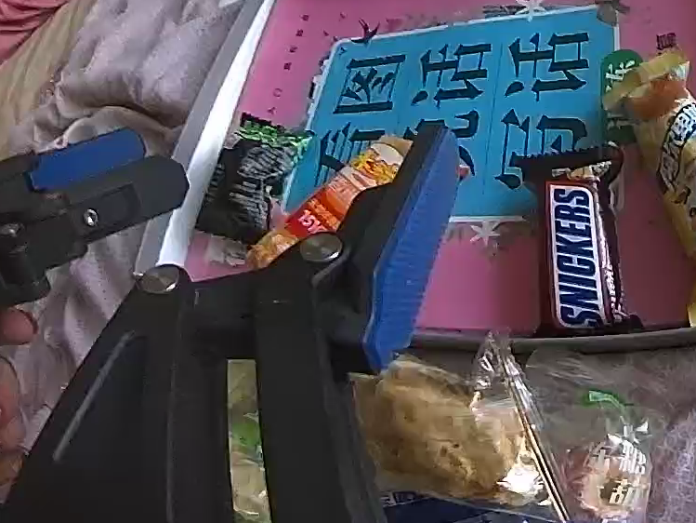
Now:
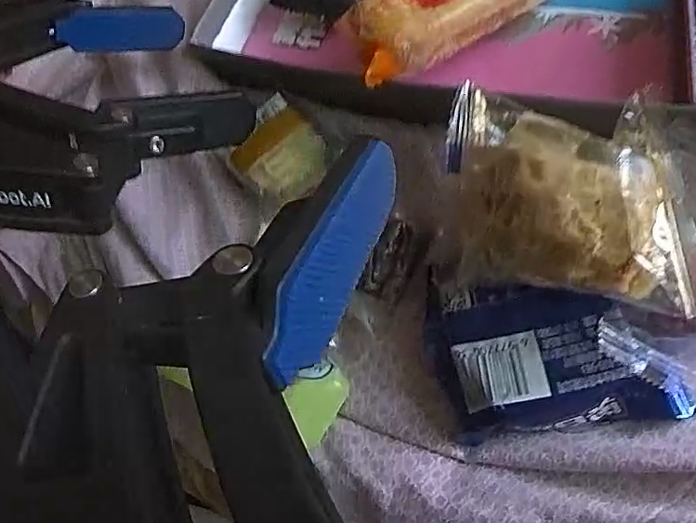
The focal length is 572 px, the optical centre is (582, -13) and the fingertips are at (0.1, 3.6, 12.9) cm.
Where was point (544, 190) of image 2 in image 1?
[416, 431]
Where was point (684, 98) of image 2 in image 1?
[548, 320]
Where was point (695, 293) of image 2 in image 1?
[567, 503]
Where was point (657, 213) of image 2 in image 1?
[519, 443]
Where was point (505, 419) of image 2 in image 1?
out of view
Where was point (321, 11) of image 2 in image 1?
[238, 236]
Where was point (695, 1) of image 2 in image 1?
[557, 211]
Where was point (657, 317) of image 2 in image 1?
[536, 522]
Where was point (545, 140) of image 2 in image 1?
[414, 386]
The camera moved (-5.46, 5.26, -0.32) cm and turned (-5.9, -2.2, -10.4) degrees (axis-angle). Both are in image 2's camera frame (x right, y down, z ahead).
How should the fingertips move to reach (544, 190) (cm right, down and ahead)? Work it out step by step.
Match in image 1: (416, 431)
Lens distortion: too large to triangulate
Depth by eye: about 14.0 cm
Right of the camera: about -1.0 cm
Down from the camera: about 5.2 cm
Offset = (right, down, depth) - fingertips = (-1.0, 5.2, 14.0) - (0.1, 3.6, 12.9) = (-1.1, 1.6, 1.1) cm
Would closing now pinch that exact spot? maybe
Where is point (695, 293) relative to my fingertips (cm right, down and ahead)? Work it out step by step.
Match in image 1: (567, 503)
Lens distortion: too large to triangulate
Depth by eye: about 13.2 cm
Right of the camera: about 2.9 cm
Down from the camera: about 8.0 cm
Offset = (right, down, depth) - fingertips = (2.9, 8.0, 13.2) - (0.1, 3.6, 12.9) = (2.8, 4.4, 0.3) cm
Would closing now pinch that exact spot? no
